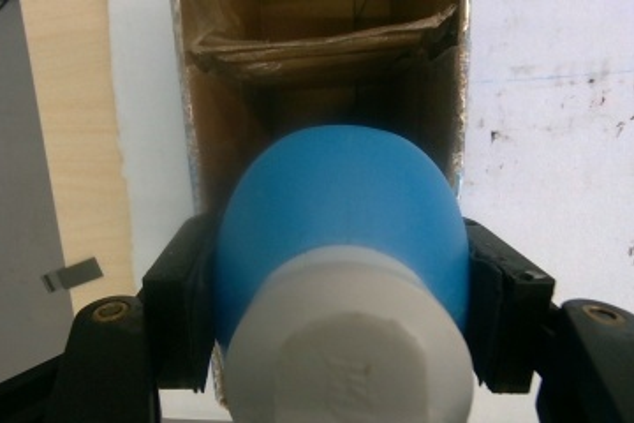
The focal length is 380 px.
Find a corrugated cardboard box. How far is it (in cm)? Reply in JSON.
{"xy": [294, 64], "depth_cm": 18.9}
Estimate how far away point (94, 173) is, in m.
0.336
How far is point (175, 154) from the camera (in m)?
0.318
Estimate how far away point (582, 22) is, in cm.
27.0
